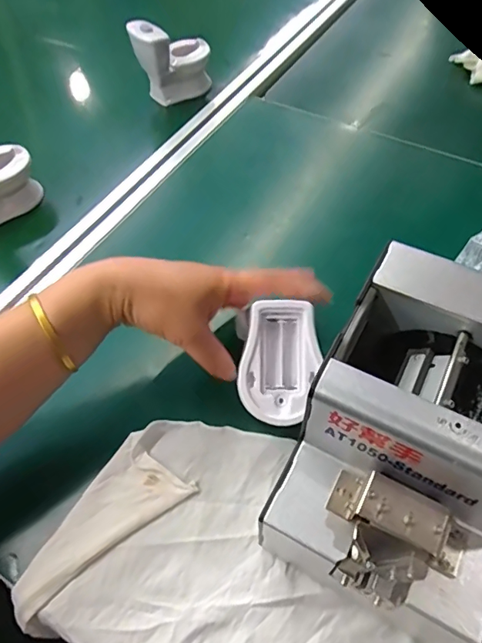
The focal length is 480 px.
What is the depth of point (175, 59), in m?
0.627
